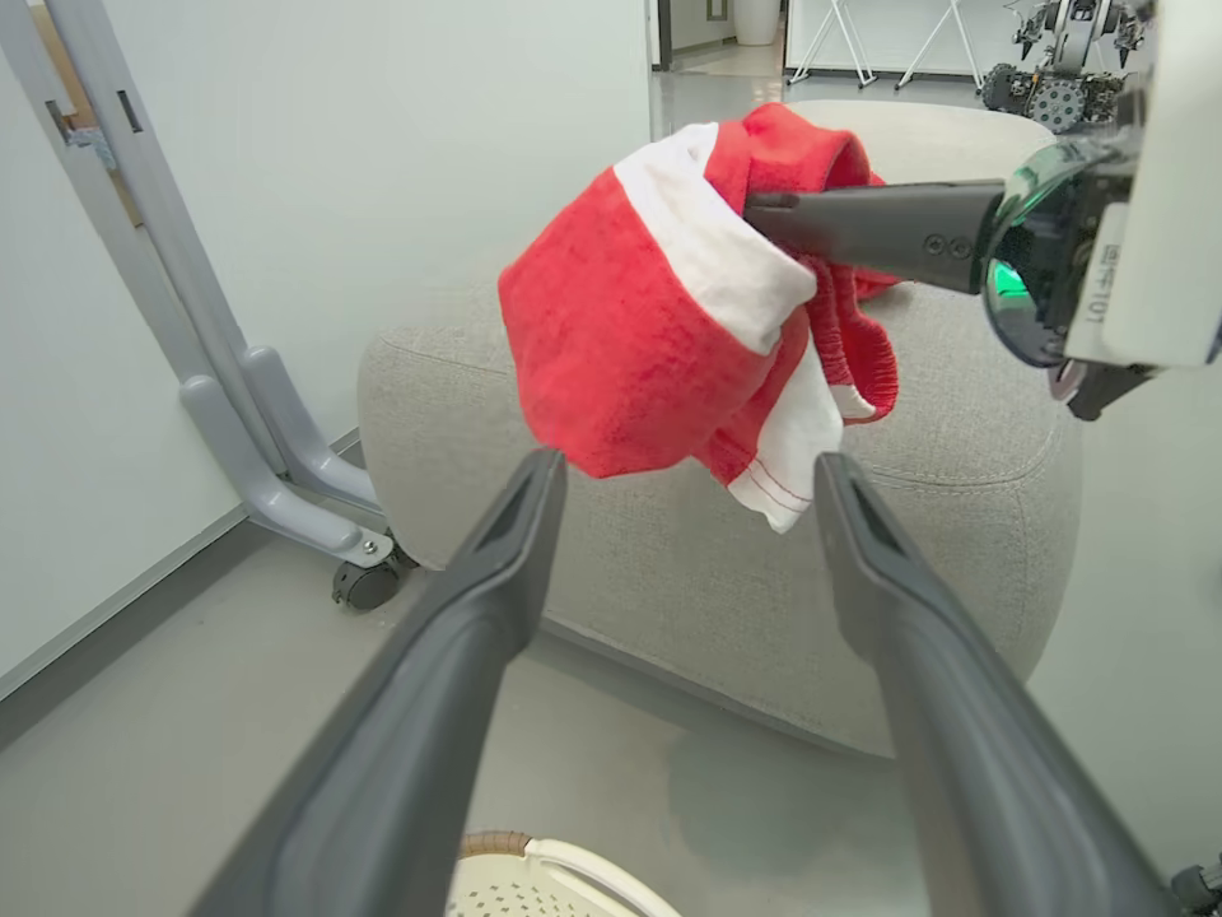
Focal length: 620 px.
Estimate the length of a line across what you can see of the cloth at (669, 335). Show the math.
True size ≈ 11.4 cm
Opposite edges: (515, 362), (857, 304)
Apparent size = √((857 - 515)² + (362 - 304)²) = 347 px
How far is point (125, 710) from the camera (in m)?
0.58
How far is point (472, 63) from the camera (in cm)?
85.5
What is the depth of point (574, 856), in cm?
32.8
